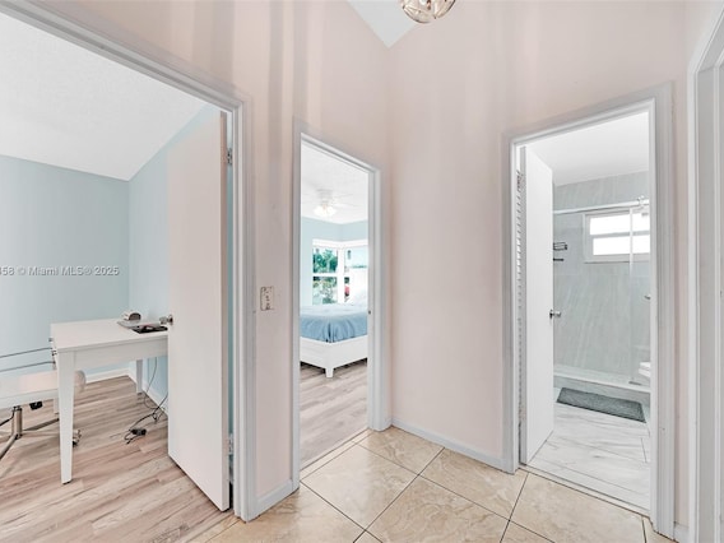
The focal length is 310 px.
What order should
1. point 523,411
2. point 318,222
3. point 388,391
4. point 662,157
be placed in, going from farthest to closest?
1. point 318,222
2. point 388,391
3. point 523,411
4. point 662,157

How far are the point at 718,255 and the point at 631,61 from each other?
3.21 feet

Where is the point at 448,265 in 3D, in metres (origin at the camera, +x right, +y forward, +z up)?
(0.58, 2.07, 0.04)

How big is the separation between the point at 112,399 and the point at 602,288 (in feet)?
17.2

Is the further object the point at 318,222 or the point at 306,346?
the point at 318,222

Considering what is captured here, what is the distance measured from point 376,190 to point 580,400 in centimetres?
273

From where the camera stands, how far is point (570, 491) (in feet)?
5.39

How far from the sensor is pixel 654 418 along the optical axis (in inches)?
54.8

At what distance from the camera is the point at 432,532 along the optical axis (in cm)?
139

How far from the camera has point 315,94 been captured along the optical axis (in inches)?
71.1

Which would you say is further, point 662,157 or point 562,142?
point 562,142

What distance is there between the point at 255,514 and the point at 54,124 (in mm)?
3149

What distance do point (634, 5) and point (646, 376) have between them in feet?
9.25

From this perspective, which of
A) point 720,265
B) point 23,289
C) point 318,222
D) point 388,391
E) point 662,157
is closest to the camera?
point 720,265

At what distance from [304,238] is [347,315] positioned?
2.77 metres

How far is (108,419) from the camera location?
2.51 metres

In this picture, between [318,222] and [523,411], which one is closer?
[523,411]

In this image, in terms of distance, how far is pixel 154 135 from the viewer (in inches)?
106

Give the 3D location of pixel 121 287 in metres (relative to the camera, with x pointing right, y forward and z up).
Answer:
(-2.86, 3.66, -0.19)

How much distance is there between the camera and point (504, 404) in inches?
71.5

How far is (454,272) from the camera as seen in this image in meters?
2.04

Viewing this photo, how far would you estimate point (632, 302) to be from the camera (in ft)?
10.8

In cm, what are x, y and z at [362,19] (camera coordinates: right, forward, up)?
(1, 217, 178)
